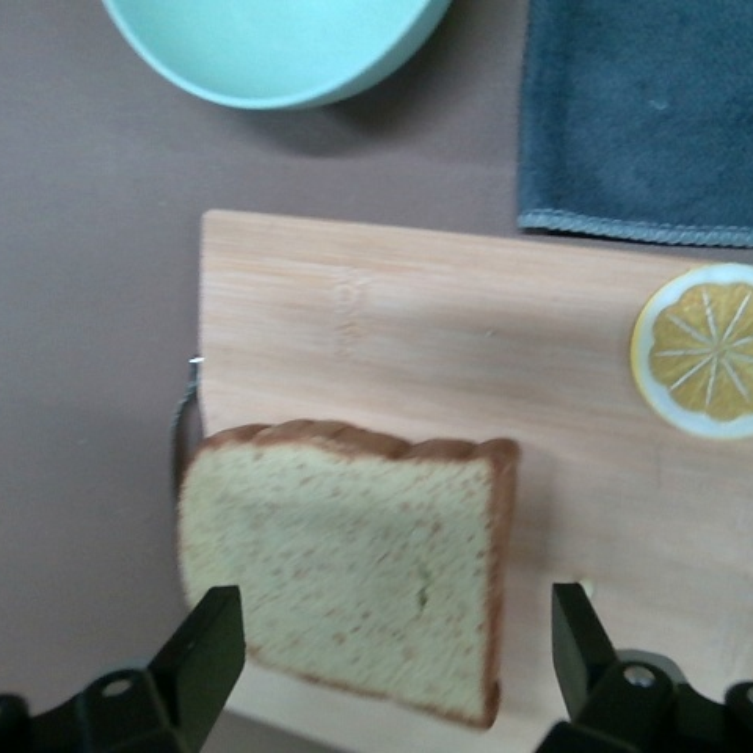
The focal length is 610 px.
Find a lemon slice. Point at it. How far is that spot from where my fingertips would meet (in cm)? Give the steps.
Where the fingertips would meet: pixel (398, 600), depth ≈ 16.4 cm
Lemon slice: pixel (725, 345), depth ≈ 19.9 cm
Ahead = object depth - fingertip depth = 19.9 - 16.4 = 3.5 cm
Right of the fingertips ≈ 10.6 cm
Down from the fingertips ≈ -7.1 cm
Distance = sqrt(ahead^2 + right^2 + down^2) = sqrt(3.5^2 + 10.6^2 + (-7.1)^2) = 13.2 cm
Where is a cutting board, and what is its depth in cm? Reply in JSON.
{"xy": [414, 336], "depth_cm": 23.3}
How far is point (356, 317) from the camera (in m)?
0.239
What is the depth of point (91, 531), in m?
0.314
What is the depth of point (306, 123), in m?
0.241
